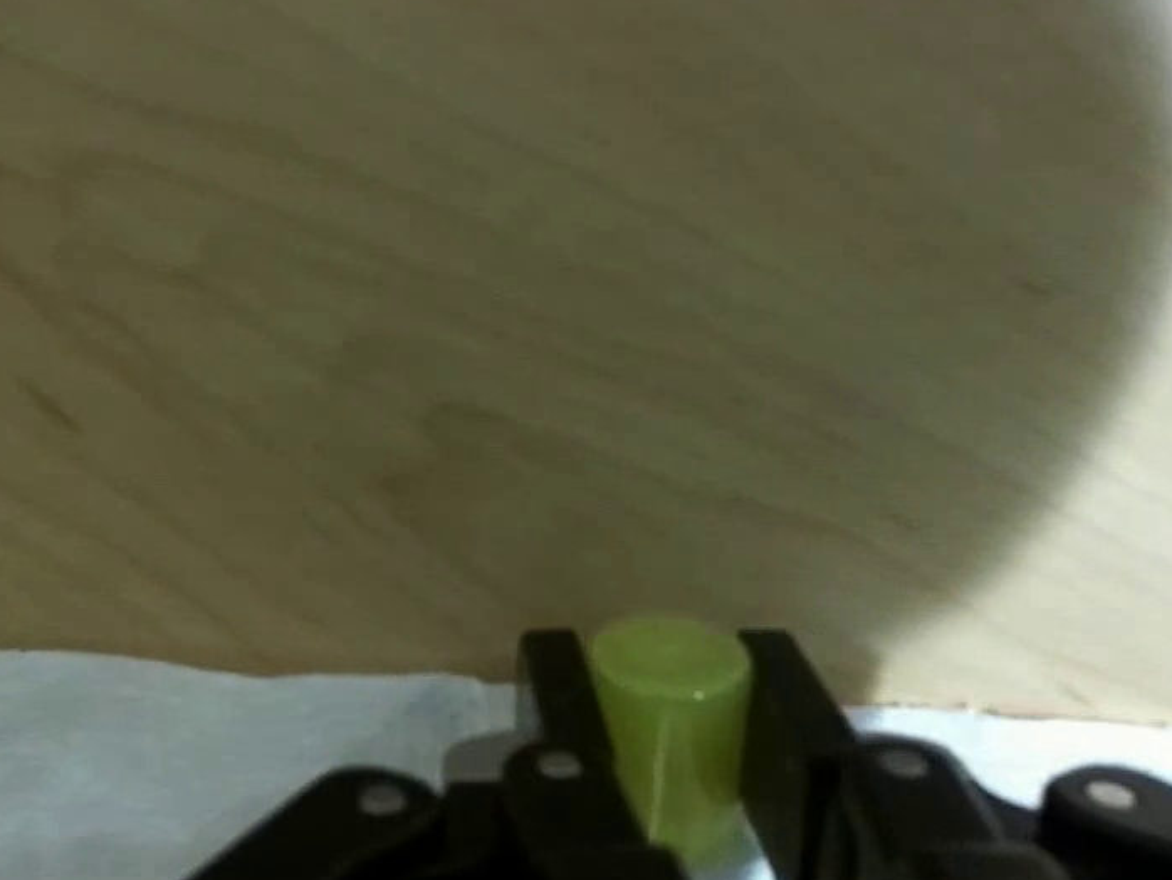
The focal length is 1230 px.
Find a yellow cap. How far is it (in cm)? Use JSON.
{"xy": [672, 664], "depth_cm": 15.5}
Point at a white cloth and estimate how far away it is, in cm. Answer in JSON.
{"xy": [59, 773], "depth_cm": 19.7}
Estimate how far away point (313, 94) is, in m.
0.147
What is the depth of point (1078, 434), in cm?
16.1
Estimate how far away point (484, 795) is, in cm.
13.1
